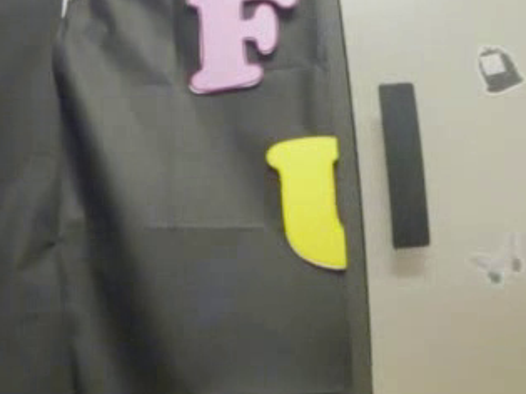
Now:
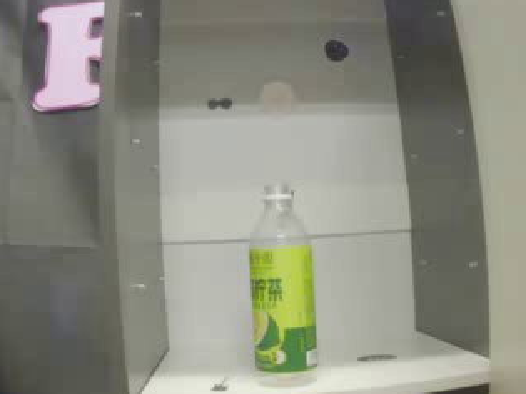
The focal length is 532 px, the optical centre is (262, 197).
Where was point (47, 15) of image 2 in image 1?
out of view
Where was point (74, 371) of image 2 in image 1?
[245, 353]
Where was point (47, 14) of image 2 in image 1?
out of view
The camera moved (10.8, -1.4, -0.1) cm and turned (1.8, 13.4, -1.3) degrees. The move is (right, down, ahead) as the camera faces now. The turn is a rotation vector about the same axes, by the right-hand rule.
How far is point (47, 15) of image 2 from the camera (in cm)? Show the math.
In image 1: out of view, so can't triangulate
Estimated depth ≈ 128.8 cm
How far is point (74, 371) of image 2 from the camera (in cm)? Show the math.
In image 1: (245, 353)
Lens distortion: too large to triangulate
Estimated depth ≈ 98.7 cm
